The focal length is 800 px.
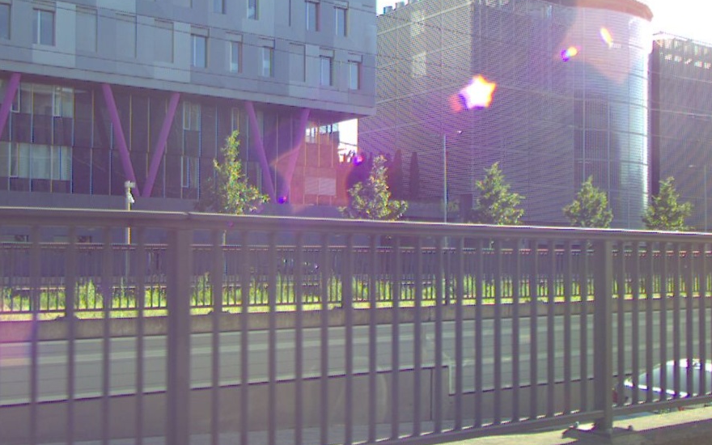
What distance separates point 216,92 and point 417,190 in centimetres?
2432

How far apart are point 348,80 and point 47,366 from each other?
55116mm

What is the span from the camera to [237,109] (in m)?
61.7

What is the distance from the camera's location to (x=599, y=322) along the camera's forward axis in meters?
4.30

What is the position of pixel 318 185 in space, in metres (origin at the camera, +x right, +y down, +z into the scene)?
(-3.04, -2.75, 62.23)

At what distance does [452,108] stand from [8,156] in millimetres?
38564

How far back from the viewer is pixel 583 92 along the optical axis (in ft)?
260

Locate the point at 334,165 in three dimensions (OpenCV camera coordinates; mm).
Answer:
(-2029, -4715, 69900)

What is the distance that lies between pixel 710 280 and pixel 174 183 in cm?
5015

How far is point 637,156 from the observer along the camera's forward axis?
83.8 m

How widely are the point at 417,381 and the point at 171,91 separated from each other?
134 ft

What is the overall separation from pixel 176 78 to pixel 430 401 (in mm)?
40810

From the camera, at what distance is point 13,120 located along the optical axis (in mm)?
45347

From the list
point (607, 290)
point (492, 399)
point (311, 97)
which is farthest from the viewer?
point (311, 97)

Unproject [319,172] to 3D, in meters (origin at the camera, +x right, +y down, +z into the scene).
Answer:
(-2.93, -3.69, 62.27)

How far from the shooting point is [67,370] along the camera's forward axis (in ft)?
33.3

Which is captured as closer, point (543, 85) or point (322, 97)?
point (322, 97)

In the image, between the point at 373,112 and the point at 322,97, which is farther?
the point at 373,112

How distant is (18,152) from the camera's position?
4593cm

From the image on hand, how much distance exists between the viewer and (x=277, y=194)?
56937 millimetres

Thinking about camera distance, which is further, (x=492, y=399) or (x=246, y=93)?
(x=246, y=93)

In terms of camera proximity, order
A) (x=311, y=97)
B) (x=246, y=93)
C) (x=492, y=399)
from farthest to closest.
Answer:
1. (x=311, y=97)
2. (x=246, y=93)
3. (x=492, y=399)

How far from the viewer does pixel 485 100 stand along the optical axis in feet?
232
